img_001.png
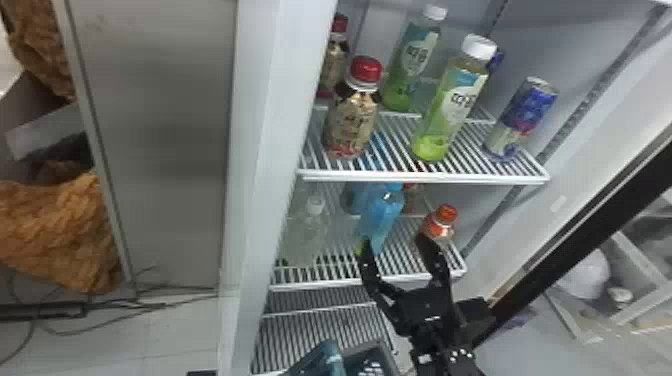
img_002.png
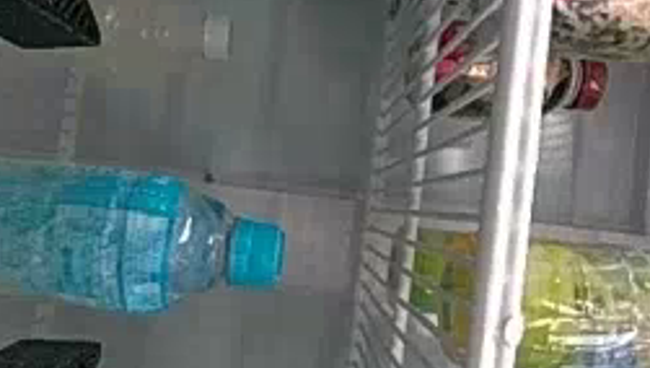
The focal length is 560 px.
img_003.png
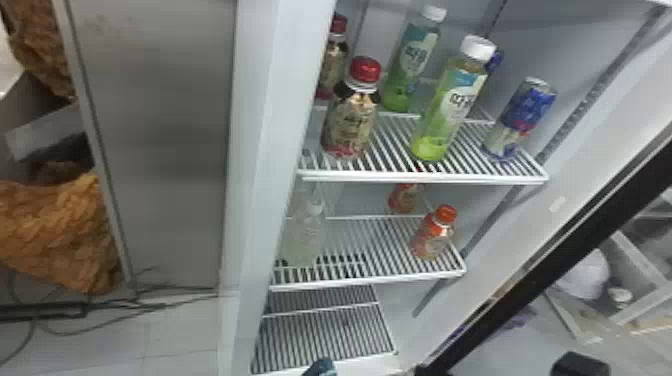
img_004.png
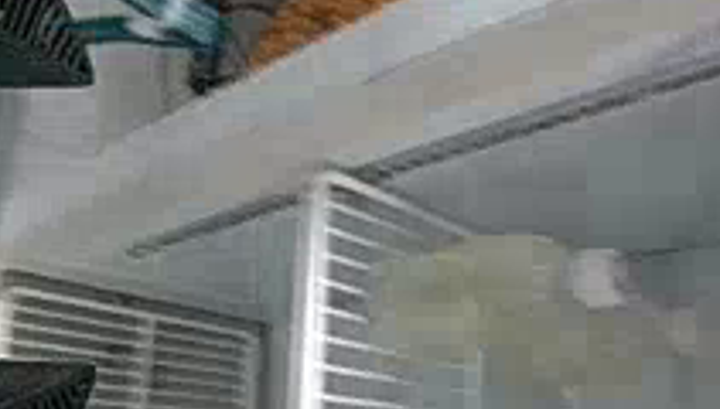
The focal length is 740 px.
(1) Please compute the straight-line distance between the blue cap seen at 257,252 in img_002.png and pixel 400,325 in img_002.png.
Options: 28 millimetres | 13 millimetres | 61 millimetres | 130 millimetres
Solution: 130 millimetres
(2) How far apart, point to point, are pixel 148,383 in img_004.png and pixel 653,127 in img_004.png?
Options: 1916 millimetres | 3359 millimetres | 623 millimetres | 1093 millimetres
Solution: 623 millimetres
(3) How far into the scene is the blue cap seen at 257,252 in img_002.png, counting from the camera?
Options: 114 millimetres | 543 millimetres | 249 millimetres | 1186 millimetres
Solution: 249 millimetres
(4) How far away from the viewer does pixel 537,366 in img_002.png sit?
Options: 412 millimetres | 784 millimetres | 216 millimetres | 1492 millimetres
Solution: 216 millimetres
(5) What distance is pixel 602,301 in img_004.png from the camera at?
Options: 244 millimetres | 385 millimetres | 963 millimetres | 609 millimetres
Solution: 385 millimetres
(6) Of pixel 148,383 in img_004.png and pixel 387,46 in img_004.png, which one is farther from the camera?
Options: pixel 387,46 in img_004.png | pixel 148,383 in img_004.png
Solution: pixel 148,383 in img_004.png
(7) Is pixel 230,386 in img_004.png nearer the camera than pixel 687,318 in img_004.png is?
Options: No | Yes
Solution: No
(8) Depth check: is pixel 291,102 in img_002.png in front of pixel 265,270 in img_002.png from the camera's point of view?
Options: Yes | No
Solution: No
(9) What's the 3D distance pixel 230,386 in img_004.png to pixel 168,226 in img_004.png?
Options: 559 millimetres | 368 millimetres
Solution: 368 millimetres
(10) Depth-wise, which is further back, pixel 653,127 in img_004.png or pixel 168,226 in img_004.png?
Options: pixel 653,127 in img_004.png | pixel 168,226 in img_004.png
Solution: pixel 168,226 in img_004.png
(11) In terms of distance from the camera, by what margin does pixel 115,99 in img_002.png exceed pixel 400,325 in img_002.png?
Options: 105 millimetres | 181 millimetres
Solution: 181 millimetres
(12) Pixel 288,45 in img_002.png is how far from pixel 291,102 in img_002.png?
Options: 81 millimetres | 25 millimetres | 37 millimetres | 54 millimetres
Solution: 54 millimetres
